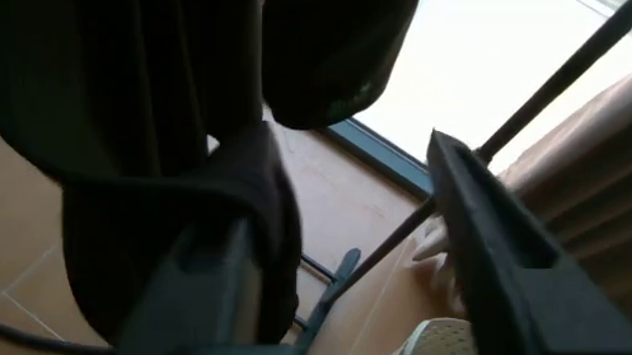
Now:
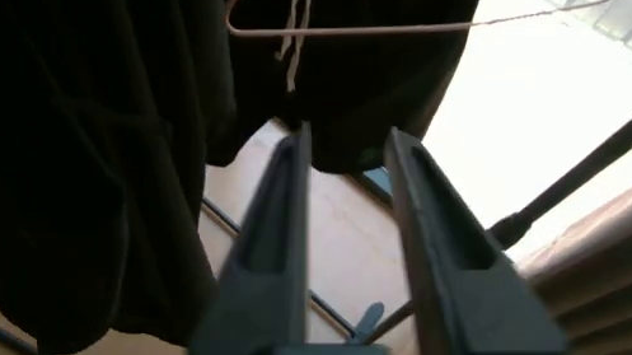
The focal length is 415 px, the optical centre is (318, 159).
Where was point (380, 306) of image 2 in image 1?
[357, 251]
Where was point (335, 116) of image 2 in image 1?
[300, 72]
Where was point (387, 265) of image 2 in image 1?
[359, 212]
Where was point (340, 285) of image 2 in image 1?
[317, 236]
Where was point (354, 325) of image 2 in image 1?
[333, 271]
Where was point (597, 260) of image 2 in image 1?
[549, 185]
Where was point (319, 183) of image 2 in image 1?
[285, 139]
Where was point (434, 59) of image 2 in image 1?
[392, 8]
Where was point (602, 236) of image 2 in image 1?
[553, 162]
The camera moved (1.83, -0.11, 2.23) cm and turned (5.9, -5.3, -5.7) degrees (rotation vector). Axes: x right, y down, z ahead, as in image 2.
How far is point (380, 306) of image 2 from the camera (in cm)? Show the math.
Match in image 1: (357, 251)
Lens distortion: small
With the camera's turn undone = (357, 251) rotated by (-5.9, 5.3, 5.7) degrees = (386, 304)
Disparity in x = 386 - 380 = 6 px, too small to triangulate
Depth by eye ≈ 126.6 cm
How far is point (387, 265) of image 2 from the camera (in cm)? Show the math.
Match in image 1: (359, 212)
Lens distortion: small
With the camera's turn undone = (359, 212) rotated by (-5.9, 5.3, 5.7) degrees = (392, 263)
Disparity in x = 392 - 387 = 5 px, too small to triangulate
Depth by eye ≈ 137.5 cm
